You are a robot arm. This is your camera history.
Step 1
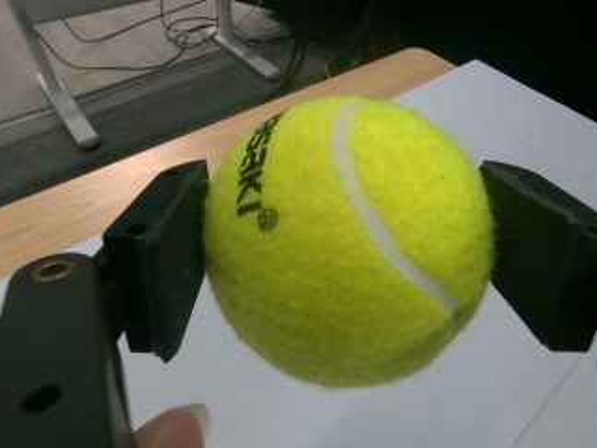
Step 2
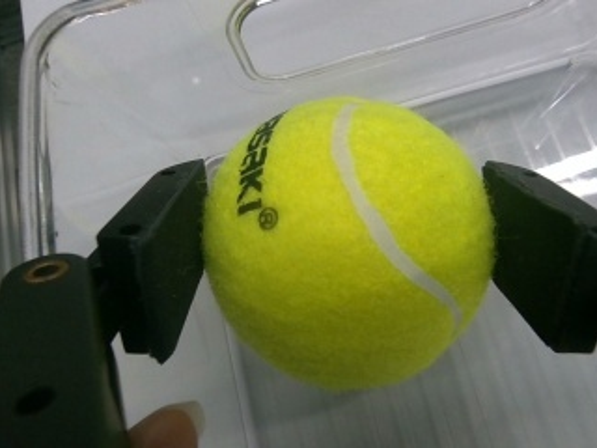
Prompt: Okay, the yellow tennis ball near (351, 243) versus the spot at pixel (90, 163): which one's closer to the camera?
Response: The yellow tennis ball near (351, 243).

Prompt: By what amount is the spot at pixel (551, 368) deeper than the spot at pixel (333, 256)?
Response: 50 mm.

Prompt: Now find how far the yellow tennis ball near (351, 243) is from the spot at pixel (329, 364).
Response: 25 mm.

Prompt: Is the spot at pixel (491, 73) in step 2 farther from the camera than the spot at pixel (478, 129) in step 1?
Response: No.

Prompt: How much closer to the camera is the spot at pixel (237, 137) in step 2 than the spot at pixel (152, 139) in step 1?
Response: 1388 mm.

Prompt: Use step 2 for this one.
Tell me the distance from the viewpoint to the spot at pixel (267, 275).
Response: 67 mm.

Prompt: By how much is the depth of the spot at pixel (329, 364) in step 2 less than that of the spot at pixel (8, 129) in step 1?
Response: 1459 mm.

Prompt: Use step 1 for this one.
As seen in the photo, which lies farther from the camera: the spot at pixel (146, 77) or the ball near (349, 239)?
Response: The spot at pixel (146, 77).

